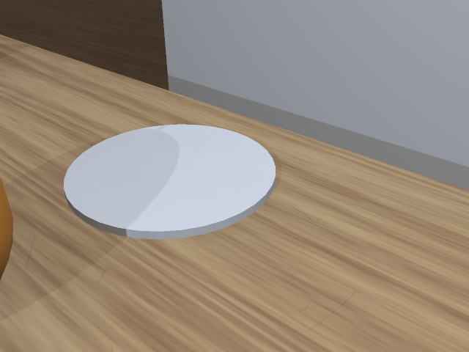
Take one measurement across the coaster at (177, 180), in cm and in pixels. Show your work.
Real span ~ 9.8 cm
Opposite edges: (64, 189), (275, 174)
Apparent span = sqrt((275 - 64)**2 + (189 - 174)**2) = 212 px
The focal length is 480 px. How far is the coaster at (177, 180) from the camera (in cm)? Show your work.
Depth = focal length * real span / apparent span = 480 * 9.8 / 212 = 22.2 cm
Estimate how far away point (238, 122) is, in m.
0.291
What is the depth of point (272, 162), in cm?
24.0
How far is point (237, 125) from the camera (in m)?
0.287
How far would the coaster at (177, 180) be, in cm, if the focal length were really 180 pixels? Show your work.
Depth = focal length * real span / apparent span = 180 * 9.8 / 212 = 8.3 cm
